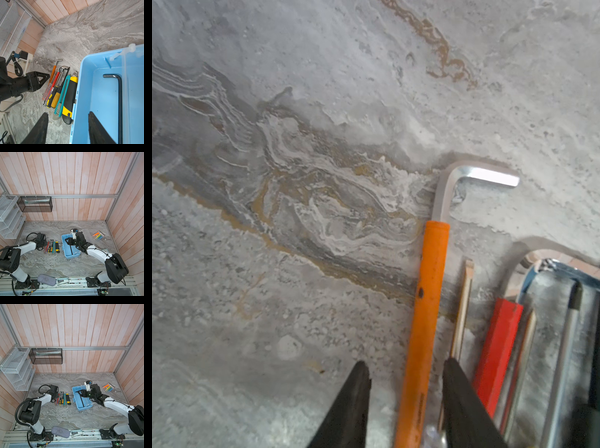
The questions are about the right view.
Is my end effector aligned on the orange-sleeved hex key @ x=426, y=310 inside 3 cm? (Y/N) Y
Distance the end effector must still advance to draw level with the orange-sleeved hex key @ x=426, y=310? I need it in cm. 2.4
